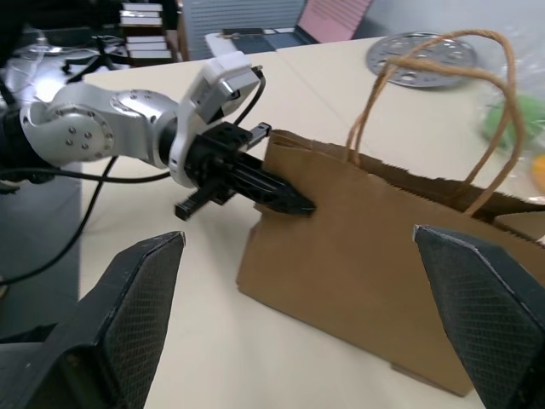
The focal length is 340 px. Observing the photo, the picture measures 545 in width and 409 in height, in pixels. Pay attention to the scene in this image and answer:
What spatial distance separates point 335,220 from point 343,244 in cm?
2.1

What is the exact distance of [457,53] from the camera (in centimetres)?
69.4

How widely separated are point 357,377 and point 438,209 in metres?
0.178

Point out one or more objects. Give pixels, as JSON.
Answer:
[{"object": "bag", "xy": [366, 280]}]

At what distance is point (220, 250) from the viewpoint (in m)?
0.375

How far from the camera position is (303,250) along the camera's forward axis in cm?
28.0

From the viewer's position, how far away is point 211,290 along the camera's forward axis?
0.346 m

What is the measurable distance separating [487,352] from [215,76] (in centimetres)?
21.2

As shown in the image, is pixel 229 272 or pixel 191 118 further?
pixel 229 272

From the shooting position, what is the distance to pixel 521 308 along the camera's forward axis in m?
0.061

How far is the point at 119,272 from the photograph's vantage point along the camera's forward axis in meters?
0.072

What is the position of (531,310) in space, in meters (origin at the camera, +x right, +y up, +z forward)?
(0.048, -0.019, 0.060)

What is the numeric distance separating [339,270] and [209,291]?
144 millimetres

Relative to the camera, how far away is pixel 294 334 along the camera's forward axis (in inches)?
12.67

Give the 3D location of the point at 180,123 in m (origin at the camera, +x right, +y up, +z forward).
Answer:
(-0.068, 0.063, 0.259)

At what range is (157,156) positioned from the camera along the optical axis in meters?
0.292

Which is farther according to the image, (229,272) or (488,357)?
(229,272)

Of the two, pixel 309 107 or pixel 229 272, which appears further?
pixel 309 107
